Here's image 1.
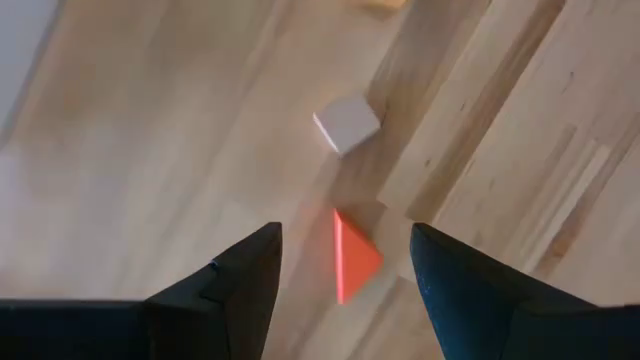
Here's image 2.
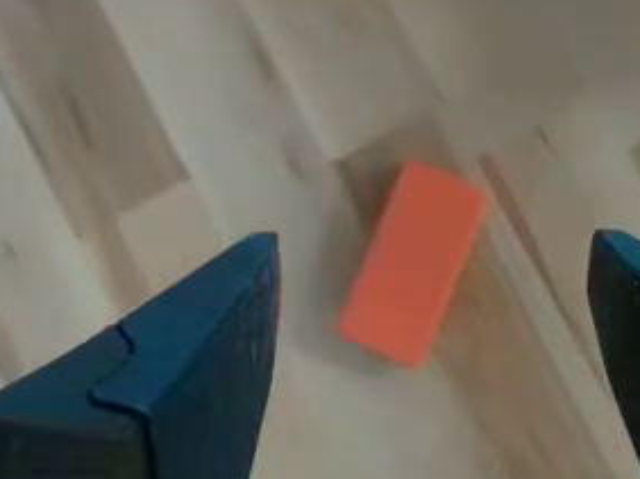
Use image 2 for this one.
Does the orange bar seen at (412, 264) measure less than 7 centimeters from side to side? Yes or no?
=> Yes.
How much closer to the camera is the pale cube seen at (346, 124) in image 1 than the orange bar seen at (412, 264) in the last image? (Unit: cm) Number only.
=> 4.9
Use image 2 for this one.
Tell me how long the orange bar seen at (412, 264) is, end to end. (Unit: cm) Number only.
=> 6.3
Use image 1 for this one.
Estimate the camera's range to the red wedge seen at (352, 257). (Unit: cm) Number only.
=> 20.8
